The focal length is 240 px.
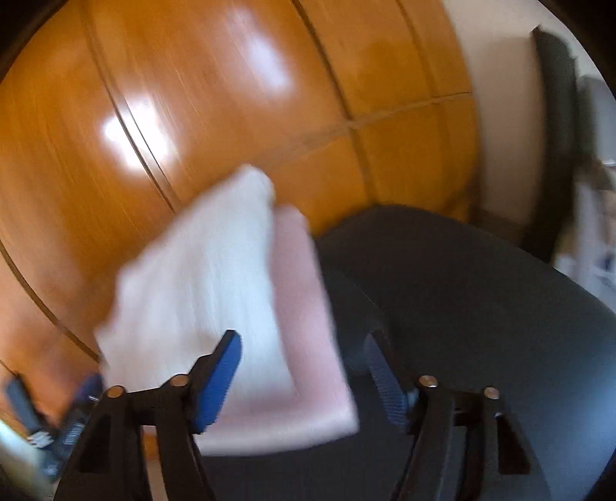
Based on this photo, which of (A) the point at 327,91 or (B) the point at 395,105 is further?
(B) the point at 395,105

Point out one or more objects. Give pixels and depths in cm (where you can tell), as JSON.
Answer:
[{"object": "pink garment", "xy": [308, 347]}, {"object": "seat", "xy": [481, 308], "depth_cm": 27.8}]

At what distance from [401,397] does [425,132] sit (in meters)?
0.78

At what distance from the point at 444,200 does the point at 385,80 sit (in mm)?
531

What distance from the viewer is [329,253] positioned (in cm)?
50.7

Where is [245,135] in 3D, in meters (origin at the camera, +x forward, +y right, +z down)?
(0.375, -0.106, -0.242)

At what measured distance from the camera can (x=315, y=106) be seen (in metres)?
0.41

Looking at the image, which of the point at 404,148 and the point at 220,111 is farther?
the point at 404,148

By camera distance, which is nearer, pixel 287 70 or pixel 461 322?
pixel 461 322

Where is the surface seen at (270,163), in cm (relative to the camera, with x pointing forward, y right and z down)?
(42.7, -6.5, -20.4)

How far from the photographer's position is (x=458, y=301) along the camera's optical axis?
0.30 m

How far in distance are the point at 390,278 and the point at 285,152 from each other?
31.0cm

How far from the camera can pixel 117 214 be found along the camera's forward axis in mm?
317

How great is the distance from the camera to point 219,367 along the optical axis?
0.09 metres

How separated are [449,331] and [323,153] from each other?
417 millimetres

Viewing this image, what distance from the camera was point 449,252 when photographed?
0.38 m

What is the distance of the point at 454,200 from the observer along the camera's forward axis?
0.82 metres

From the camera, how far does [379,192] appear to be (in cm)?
60.1
